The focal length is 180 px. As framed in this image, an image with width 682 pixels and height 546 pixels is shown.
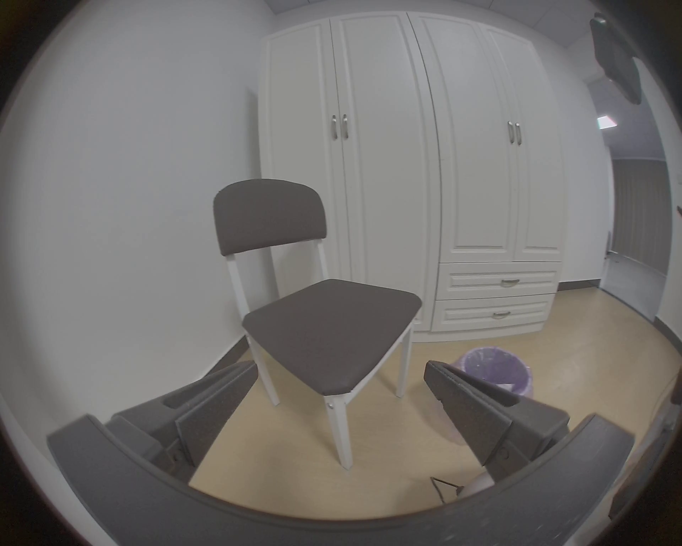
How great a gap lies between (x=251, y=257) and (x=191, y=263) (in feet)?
1.283

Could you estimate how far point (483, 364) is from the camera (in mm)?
485

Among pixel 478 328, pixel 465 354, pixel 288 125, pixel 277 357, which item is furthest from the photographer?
pixel 478 328

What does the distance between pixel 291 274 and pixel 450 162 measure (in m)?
0.883

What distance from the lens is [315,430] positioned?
1.684ft

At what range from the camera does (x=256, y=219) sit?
0.471m

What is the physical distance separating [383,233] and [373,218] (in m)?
0.076

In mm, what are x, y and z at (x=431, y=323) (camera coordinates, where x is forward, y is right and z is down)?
(858, 459, 253)

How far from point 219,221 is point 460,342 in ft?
3.847

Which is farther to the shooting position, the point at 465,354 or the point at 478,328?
the point at 478,328

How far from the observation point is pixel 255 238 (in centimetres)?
47.2

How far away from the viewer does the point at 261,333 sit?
0.384 metres

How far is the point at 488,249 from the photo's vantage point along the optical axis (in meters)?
0.693

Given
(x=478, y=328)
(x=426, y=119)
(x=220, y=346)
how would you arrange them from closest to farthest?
(x=426, y=119) → (x=220, y=346) → (x=478, y=328)

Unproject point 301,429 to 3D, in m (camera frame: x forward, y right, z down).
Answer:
(0.514, -0.137, 0.546)

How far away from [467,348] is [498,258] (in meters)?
0.478

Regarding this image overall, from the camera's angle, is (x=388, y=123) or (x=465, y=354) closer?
(x=465, y=354)

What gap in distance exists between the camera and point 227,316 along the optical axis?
82.4cm

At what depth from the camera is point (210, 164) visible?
682 mm

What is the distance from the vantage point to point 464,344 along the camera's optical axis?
32.93 inches

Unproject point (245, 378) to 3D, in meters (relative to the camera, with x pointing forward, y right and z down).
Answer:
(0.081, -0.049, 0.054)

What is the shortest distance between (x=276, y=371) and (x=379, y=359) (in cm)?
69.0
